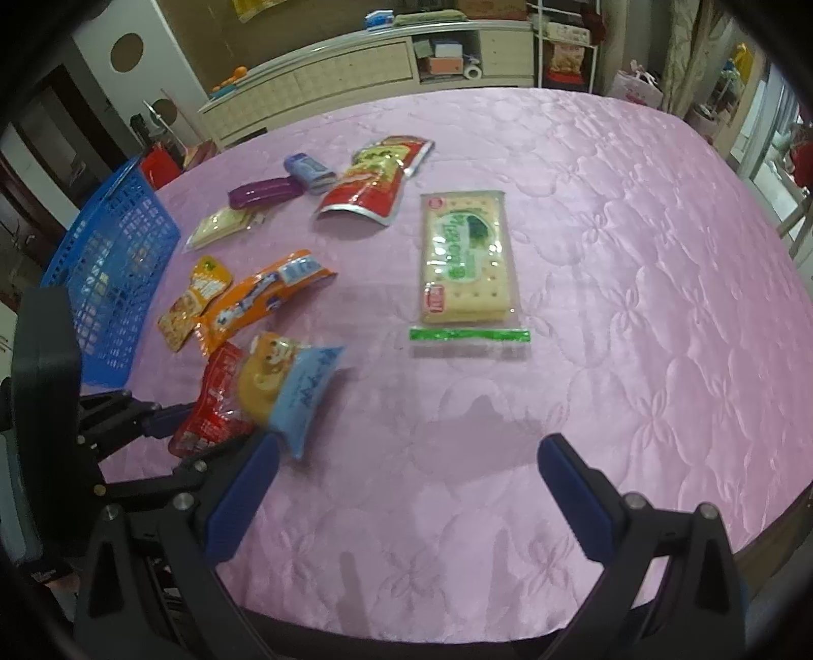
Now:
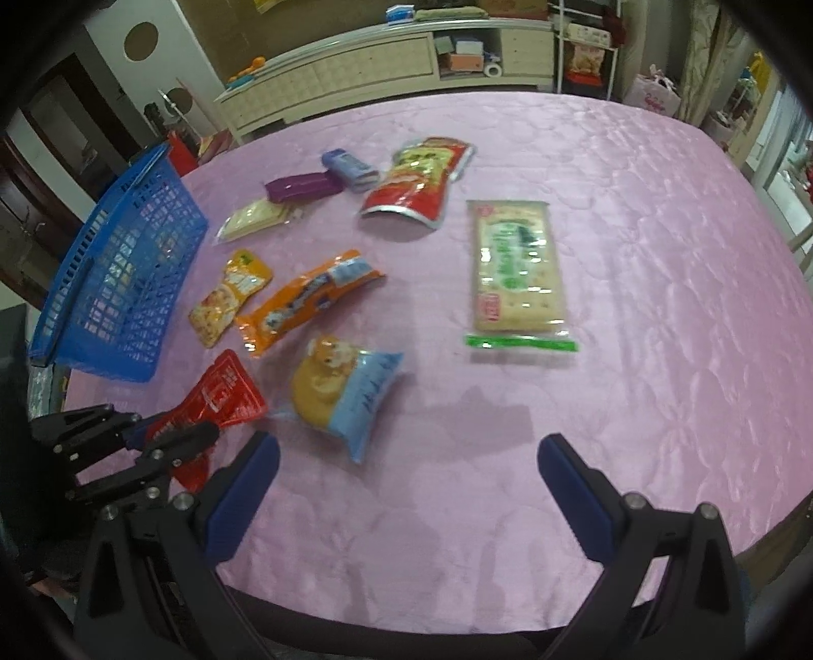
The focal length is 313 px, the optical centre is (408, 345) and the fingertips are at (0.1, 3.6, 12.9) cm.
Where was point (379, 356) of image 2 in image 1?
[317, 351]
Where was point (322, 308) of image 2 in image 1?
[272, 307]
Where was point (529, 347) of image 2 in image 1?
[478, 338]
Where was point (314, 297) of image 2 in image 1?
[263, 296]
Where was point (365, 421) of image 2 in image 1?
[303, 417]
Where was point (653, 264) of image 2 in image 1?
[621, 248]
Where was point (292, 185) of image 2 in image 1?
[255, 190]
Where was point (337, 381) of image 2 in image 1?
[277, 377]
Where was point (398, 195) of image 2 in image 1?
[351, 193]
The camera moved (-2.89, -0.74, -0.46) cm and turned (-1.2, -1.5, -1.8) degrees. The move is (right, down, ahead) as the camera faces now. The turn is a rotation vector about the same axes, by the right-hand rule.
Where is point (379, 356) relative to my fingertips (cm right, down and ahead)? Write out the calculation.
Same point in image 1: (317, 351)
Lens distortion: small
With the camera's turn undone = (317, 351) rotated by (1.2, 1.5, 1.8) degrees = (326, 342)
Parallax in x = 326 - 379 = -53 px
Pixels from centre = 326 - 408 = -82 px
Depth = (focal length * move right - pixels from centre * move ahead) / parallax = (313 * (-2.89) - (-82) * (-0.46)) / (-53) = (-904.57 - 37.72) / (-53) = -942.29 / (-53) = 17.8 cm
Right of the camera = (x - centre x) * depth / focal length = (379 - 408) * 17.8 / 313 = -1.6 cm
Down from the camera = (y - centre y) * depth / focal length = (356 - 345) * 17.8 / 313 = 0.6 cm
From the fingertips = (right, down, depth) - fingertips = (-1.6, 0.6, 17.8) - (0.1, 3.6, 12.9) = (-1.7, -3.0, 4.9) cm
Would closing now pinch that exact spot? no
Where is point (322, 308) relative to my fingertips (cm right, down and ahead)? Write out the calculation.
Same point in image 1: (272, 307)
Lens distortion: too large to triangulate
Estimated depth: about 21.5 cm
Right of the camera: about -6.1 cm
Down from the camera: about -2.6 cm
From the fingertips = (right, down, depth) - fingertips = (-6.1, -2.6, 21.5) - (0.1, 3.6, 12.9) = (-6.2, -6.2, 8.6) cm
Would closing now pinch that exact spot? no
